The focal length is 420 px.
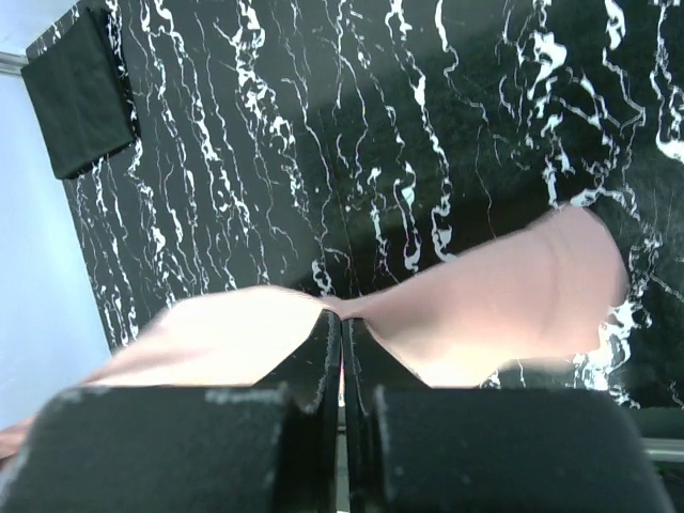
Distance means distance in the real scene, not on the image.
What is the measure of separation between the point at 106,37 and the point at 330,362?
0.792 m

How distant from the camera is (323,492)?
68 mm

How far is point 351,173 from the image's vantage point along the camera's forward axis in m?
0.503

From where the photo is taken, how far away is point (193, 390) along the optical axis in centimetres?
3.4

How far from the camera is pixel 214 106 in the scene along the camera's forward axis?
0.587 m

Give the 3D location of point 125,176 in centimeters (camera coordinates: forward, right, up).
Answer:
(70.7, -37.6, 14.3)

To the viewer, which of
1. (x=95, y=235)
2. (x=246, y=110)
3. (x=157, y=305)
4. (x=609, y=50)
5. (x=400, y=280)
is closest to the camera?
(x=609, y=50)

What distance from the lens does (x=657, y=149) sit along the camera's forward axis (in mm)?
357

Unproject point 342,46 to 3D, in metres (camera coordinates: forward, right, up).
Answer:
(0.480, -0.004, 0.248)

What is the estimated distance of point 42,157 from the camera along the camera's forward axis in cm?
81.8

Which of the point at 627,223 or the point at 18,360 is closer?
the point at 627,223

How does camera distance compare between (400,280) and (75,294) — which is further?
(75,294)

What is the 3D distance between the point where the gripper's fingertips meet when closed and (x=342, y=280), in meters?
0.387

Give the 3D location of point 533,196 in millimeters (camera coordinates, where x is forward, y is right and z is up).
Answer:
(411, 185, 64)

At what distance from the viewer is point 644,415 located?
400 mm

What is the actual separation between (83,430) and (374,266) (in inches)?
18.94

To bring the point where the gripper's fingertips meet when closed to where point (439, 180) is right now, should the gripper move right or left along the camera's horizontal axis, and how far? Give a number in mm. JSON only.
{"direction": "right", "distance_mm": 103}

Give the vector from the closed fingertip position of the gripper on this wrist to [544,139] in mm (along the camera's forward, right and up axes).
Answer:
(249, 192, 136)

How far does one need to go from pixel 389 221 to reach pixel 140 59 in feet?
1.576

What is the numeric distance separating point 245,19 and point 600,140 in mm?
445

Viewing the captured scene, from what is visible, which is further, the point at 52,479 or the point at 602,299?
the point at 602,299

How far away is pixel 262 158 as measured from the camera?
56.3cm

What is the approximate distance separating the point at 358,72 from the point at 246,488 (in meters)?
0.504

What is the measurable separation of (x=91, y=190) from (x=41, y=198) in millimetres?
134

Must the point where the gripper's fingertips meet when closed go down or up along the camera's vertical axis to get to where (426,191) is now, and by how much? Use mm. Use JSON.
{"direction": "up", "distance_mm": 96}

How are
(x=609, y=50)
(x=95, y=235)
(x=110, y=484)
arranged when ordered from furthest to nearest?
(x=95, y=235) → (x=609, y=50) → (x=110, y=484)

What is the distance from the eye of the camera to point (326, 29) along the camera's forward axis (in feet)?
1.592
